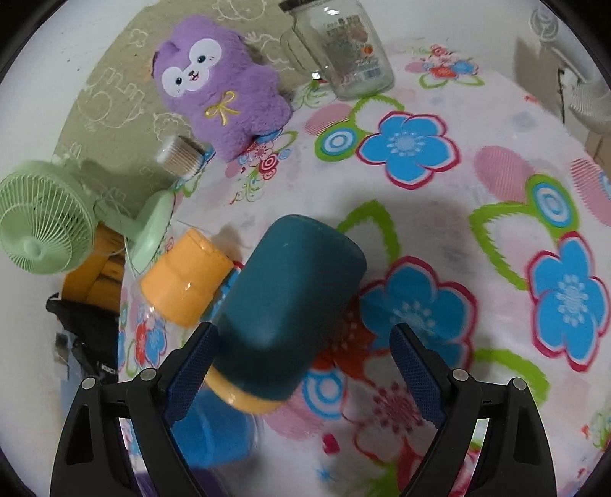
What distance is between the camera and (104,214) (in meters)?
0.29

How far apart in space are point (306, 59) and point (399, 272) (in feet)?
1.07

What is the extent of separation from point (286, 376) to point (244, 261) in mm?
123

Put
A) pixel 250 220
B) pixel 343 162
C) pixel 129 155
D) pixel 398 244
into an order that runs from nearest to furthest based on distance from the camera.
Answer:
1. pixel 398 244
2. pixel 343 162
3. pixel 250 220
4. pixel 129 155

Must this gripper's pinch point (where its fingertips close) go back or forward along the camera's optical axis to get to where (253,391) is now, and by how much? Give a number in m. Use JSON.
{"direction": "back", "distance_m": 0.025}

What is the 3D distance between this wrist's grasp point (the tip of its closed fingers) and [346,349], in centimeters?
3.2

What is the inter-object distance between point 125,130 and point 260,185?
310 millimetres

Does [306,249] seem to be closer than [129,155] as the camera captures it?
Yes

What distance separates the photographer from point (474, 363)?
0.09m

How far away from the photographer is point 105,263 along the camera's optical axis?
0.50 m

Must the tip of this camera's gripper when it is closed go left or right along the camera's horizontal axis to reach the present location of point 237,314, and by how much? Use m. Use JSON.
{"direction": "left", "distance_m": 0.035}

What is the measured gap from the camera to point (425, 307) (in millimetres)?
121

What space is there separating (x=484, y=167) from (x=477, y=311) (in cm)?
10.4

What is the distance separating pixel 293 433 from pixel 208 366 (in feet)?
0.28

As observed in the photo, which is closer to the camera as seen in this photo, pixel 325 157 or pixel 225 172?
pixel 325 157

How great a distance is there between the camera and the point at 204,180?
1.060 ft

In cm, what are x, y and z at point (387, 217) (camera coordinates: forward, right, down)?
(15.3, 5.8, -3.0)

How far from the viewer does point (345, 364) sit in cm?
13.3

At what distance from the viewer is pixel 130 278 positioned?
14.71 inches

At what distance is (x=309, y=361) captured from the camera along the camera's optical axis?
4.66 inches

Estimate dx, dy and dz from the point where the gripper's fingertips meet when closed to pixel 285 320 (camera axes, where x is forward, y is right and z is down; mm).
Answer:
(-21, -10, -9)

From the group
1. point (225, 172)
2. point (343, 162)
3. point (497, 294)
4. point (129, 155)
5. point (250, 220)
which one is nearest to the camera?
point (497, 294)

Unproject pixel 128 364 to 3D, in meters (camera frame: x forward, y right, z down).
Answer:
(0.287, -0.297, 0.174)

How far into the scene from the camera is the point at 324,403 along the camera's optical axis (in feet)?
0.43

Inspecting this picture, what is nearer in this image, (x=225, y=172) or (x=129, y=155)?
(x=225, y=172)

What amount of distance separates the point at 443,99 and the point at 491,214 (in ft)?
0.45

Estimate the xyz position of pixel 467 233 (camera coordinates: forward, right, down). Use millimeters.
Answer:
(120, 102, -18)
